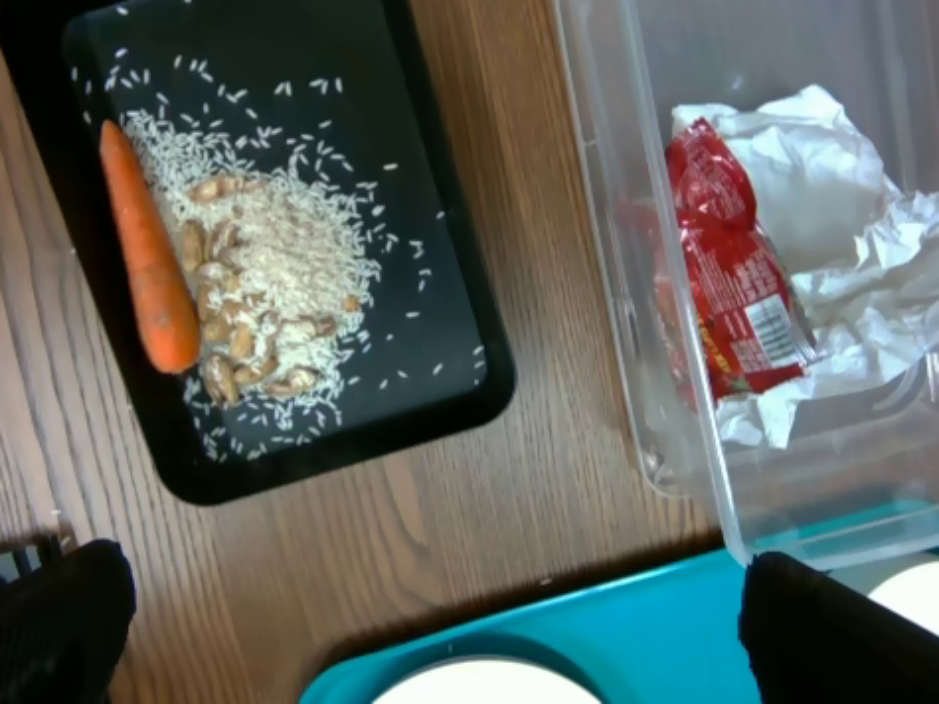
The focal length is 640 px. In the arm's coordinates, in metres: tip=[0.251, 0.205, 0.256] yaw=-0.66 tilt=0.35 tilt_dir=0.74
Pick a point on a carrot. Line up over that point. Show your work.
Carrot: pixel (145, 252)
Going straight down, the gripper lands at: (409, 358)
Gap right in the picture ≈ -0.133 m
Gap up in the picture ≈ 0.056 m
Picture right, in the arm's axes = (cos(yaw), sin(yaw)) = (cos(-0.66), sin(-0.66)) = (0.790, -0.613)
Picture up, in the arm's axes = (-sin(yaw), cos(yaw)) = (0.613, 0.790)
Move = gap right × picture right + gap up × picture up = -0.133 × (0.790, -0.613) + 0.056 × (0.613, 0.790) = (-0.071, 0.126) m
Goal = tip + move = (0.251, 0.205) + (-0.071, 0.126) = (0.180, 0.331) m
Length of the move = √((-0.071)² + 0.126²) = 0.145 m
Lined up to begin with (within 0.02 m)? 0.145 ≥ 0.02, so no
